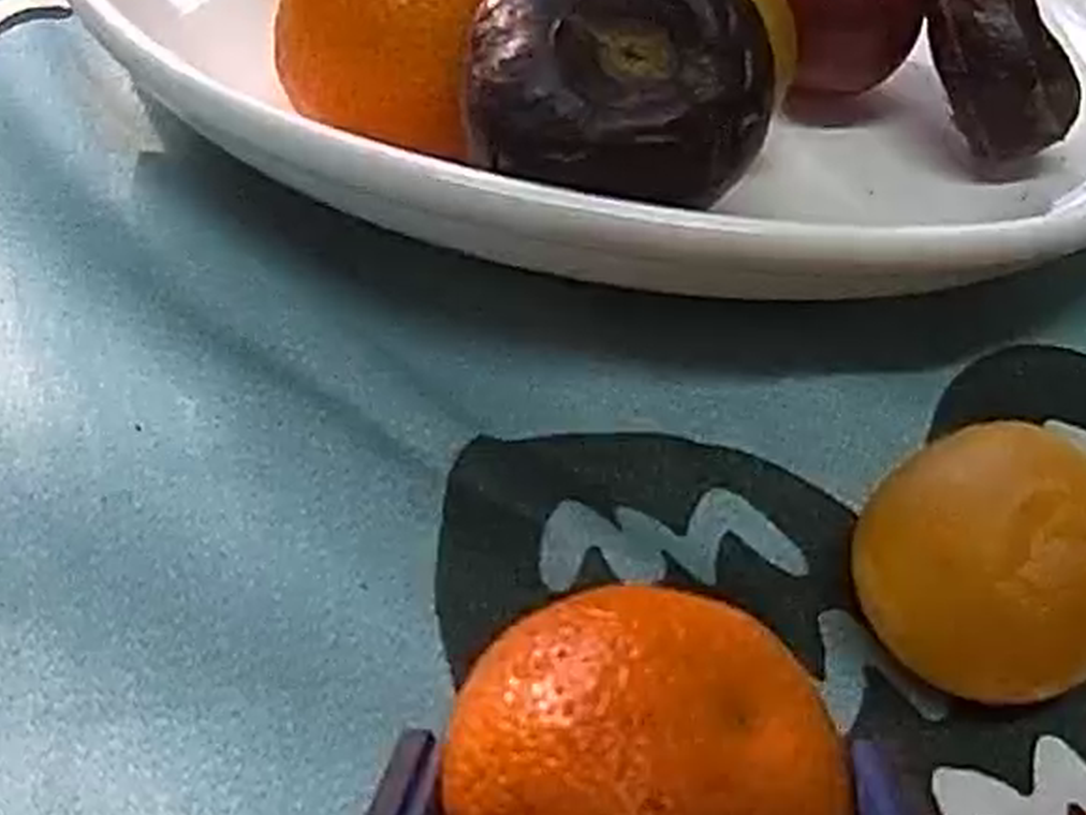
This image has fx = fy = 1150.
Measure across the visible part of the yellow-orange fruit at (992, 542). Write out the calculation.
Real size ≈ 3.7 cm
Opposite edges: (969, 426), (1025, 706)
Size in the image = √((1025 - 969)² + (706 - 426)²) = 286 px
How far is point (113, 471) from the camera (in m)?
0.148
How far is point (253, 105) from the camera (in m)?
0.148
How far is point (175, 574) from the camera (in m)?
0.142
